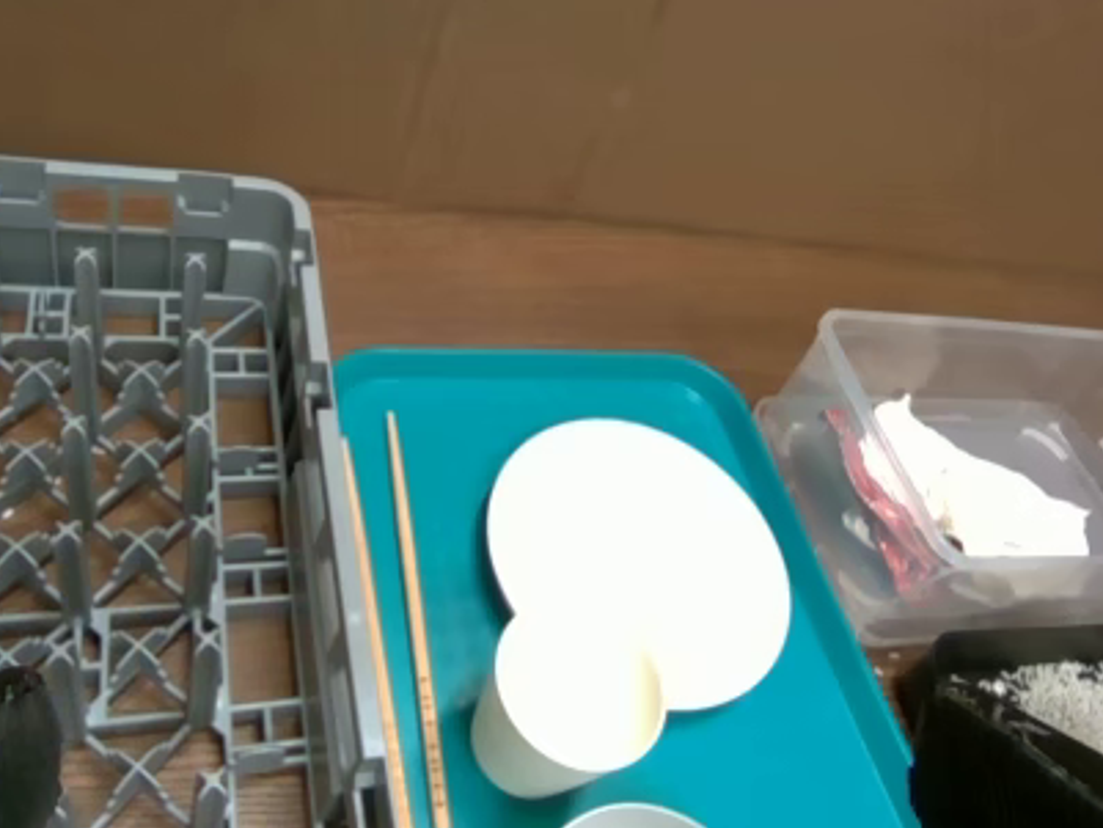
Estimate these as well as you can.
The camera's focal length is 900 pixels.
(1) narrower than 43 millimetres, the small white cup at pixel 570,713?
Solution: no
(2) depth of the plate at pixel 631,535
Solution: about 542 millimetres
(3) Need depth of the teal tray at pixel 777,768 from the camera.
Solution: about 476 millimetres
